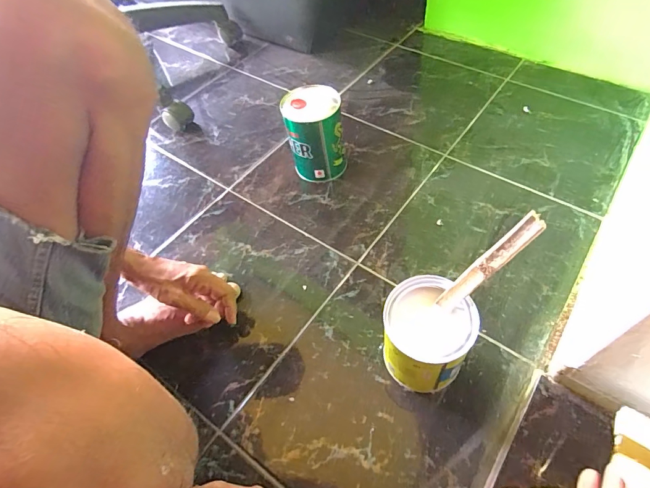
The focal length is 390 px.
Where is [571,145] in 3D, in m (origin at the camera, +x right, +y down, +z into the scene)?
(0.483, -0.192, 0.707)

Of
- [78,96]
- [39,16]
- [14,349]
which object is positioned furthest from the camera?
[78,96]

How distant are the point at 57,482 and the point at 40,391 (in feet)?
0.08

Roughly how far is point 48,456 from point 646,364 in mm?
437

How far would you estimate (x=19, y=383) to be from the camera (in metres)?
0.12

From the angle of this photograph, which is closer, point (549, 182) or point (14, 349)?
point (14, 349)

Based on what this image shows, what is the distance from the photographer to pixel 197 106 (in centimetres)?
92.9

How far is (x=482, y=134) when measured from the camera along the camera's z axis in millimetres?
754

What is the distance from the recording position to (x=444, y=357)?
39.7 centimetres

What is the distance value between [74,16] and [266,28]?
34.10 inches

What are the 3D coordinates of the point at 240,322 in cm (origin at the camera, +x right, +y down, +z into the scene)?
(-12.4, 11.7, 59.3)

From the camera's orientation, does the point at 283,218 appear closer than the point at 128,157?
No

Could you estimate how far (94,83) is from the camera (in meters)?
0.29

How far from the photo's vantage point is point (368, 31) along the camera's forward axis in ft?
3.44

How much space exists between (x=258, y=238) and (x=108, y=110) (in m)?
0.38

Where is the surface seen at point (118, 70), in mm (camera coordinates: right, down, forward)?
(-150, -127, 300)

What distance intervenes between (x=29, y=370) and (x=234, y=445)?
0.43 m

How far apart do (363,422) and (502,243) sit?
0.28 metres

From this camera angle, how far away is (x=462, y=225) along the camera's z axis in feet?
2.09

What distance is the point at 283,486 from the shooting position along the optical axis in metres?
0.46

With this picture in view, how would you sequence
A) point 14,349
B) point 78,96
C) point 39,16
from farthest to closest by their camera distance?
point 78,96, point 39,16, point 14,349

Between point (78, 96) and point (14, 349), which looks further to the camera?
point (78, 96)

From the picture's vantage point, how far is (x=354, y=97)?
2.898ft
